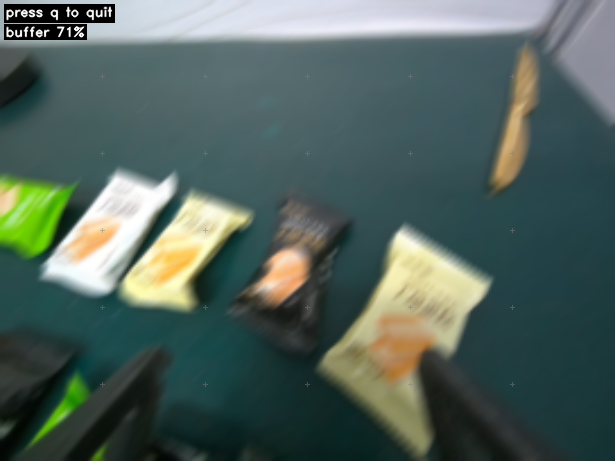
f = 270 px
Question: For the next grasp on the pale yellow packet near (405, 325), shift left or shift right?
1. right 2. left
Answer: 1

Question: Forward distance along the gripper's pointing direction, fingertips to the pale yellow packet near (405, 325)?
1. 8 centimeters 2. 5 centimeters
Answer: 2

